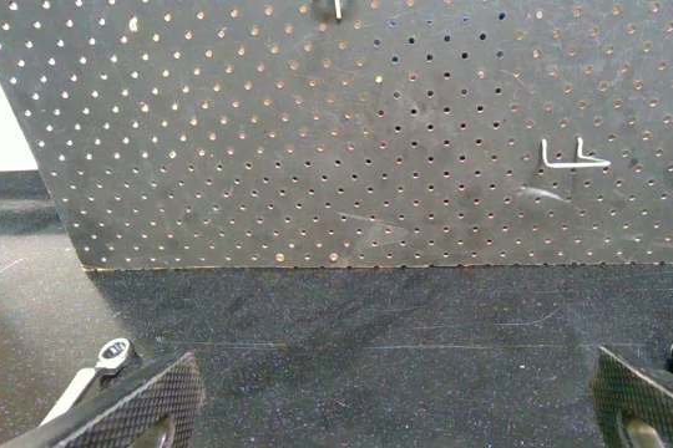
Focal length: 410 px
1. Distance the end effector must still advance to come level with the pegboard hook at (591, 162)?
25.5 centimeters more.
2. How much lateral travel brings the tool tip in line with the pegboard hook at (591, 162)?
It's 15.1 centimeters to the right.
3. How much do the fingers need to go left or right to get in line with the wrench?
Maybe 21.8 centimeters to the left.
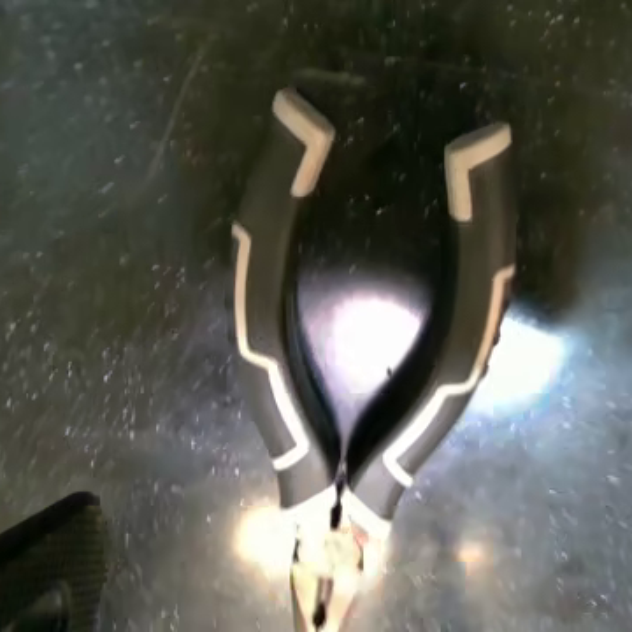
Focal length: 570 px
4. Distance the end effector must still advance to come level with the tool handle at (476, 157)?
3.6 centimeters more.
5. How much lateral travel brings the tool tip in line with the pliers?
It's 1.0 centimeters to the left.
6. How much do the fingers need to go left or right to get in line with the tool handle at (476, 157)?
Maybe 1.7 centimeters to the right.
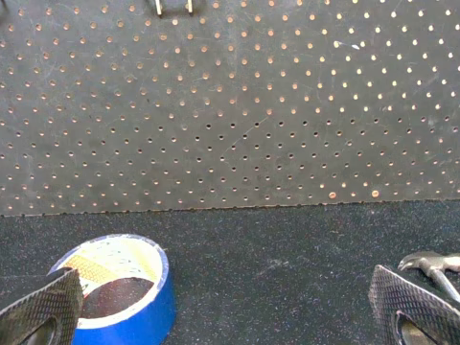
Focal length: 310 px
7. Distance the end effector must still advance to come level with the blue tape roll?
6.3 centimeters more.
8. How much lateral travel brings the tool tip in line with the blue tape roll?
It's 5.9 centimeters to the left.
